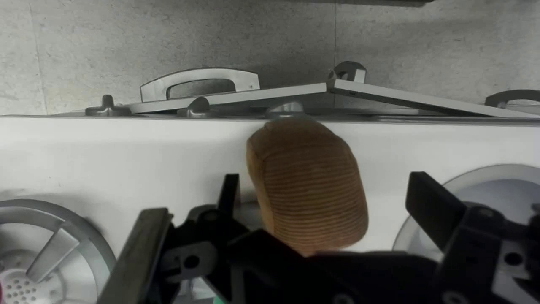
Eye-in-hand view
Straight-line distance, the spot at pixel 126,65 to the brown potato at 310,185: 61 centimeters.
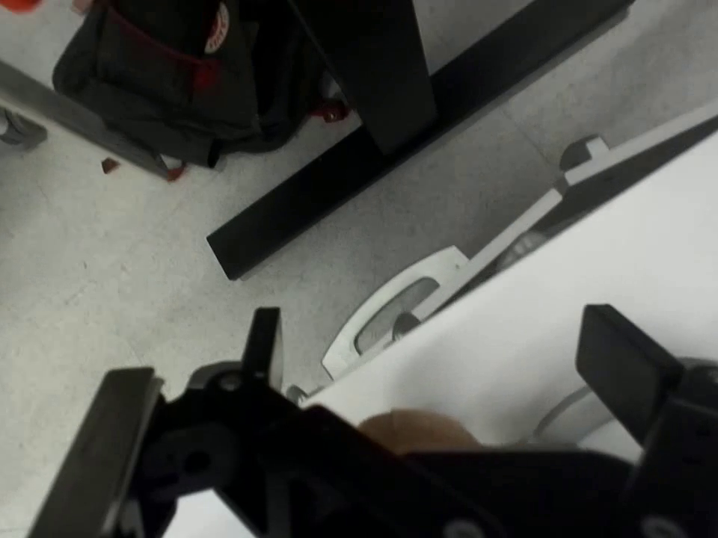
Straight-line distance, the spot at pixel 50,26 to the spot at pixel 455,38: 75 centimeters.
